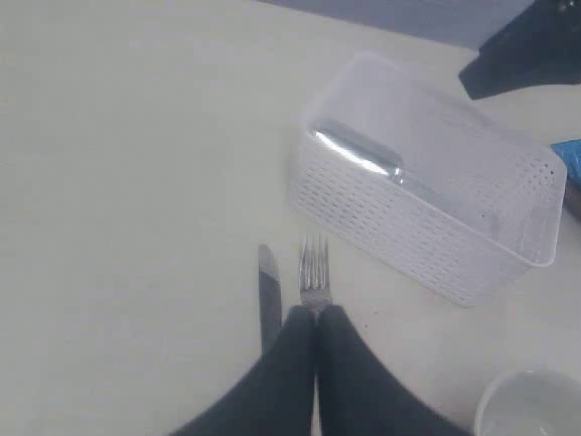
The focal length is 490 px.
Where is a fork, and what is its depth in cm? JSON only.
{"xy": [314, 275], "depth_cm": 41.1}
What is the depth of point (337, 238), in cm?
44.6
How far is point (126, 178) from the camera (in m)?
0.409
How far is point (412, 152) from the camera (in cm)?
49.6
